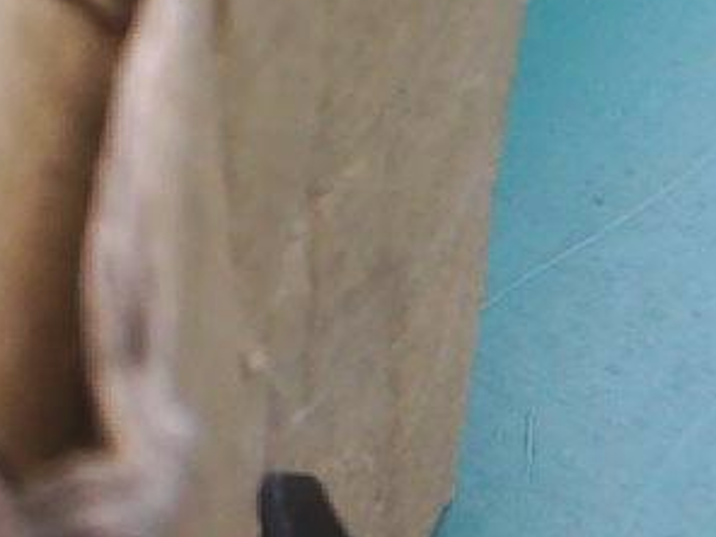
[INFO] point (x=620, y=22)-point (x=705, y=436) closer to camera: point (x=705, y=436)
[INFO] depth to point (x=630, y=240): 251 millimeters
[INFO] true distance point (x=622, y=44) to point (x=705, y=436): 88 millimeters
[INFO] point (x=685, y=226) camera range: 251 millimeters
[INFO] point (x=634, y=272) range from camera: 248 millimeters
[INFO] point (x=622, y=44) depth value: 270 millimeters
